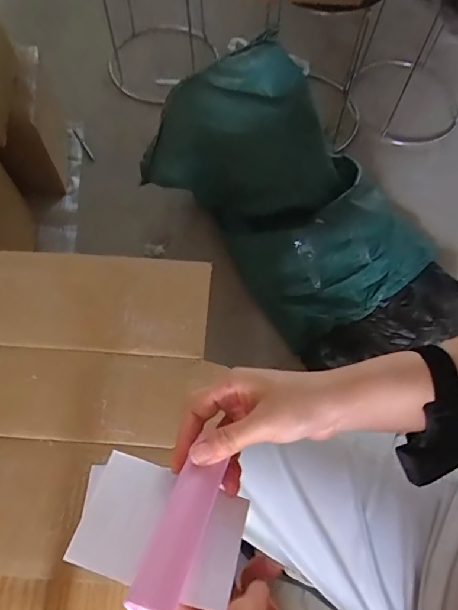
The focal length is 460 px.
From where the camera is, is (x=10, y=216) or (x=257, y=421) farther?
(x=10, y=216)

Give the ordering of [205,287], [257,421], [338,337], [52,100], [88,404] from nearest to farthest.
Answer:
[257,421]
[88,404]
[205,287]
[338,337]
[52,100]

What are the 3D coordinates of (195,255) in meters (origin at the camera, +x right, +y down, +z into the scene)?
(-0.083, -0.124, 1.140)

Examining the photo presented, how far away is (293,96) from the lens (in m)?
1.020

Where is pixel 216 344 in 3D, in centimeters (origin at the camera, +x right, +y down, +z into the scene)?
(-2.8, 8.8, 102.4)

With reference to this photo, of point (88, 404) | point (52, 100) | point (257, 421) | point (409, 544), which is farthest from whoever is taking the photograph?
point (52, 100)

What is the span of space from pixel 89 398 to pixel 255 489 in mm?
217

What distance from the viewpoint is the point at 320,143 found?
1.071 metres

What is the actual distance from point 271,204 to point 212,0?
734 mm

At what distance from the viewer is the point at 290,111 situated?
3.332 ft

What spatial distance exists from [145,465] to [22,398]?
25.2 cm

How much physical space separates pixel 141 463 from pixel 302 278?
78.6cm

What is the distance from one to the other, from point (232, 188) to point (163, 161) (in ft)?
0.579

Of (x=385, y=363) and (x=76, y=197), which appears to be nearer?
(x=385, y=363)

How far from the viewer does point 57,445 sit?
0.504 m

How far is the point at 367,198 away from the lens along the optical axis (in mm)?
1074

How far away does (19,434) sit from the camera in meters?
0.509

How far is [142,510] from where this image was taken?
31.9 cm

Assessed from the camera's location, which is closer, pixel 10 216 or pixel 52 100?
pixel 10 216

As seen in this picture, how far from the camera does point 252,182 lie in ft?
3.576

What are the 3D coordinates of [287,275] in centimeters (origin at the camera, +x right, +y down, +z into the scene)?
(13.6, -7.0, 107.7)

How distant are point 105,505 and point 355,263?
2.878 feet

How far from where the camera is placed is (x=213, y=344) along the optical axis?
1024 millimetres
